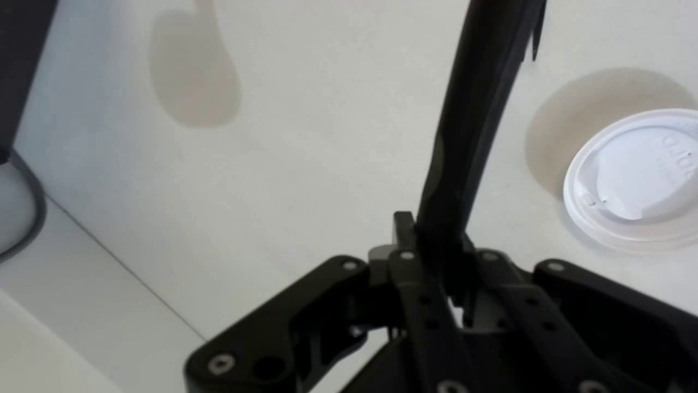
1. From the camera's point of view, which is nearer: the spot at (474, 109) or point (411, 204)?
The spot at (474, 109)
2. Range to point (246, 99), in metres? Roughly is fine.
Around 0.32 meters
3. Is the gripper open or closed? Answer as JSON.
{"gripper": "closed"}
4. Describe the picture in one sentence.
A black robotic gripper holds a long dark object above a pale surface, with a white plastic cup lid on the right and part of a grey cable at the left edge.
5. I need to know: is point (292, 78) over 0.1 meters from the camera? Answer yes or no.
Yes
6. is point (278, 261) further away than 0.2 meters from cam
Answer yes or no.
Yes
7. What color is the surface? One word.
White
